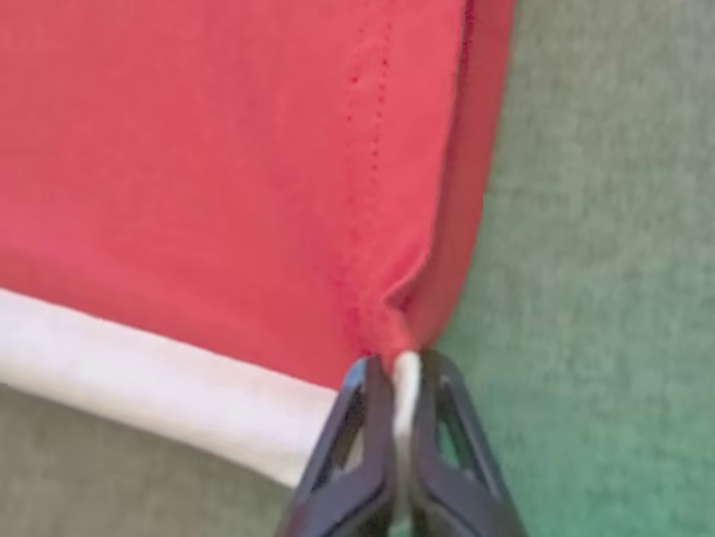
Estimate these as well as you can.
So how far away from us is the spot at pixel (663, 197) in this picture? The camera sees the spot at pixel (663, 197) at a depth of 12.9cm.
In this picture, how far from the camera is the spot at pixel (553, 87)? The spot at pixel (553, 87) appears at a camera distance of 13.5cm.
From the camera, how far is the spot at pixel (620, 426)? The distance from the camera to the spot at pixel (620, 426) comes out to 12.1cm.
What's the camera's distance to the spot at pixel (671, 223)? The distance from the camera to the spot at pixel (671, 223) comes out to 12.8cm.
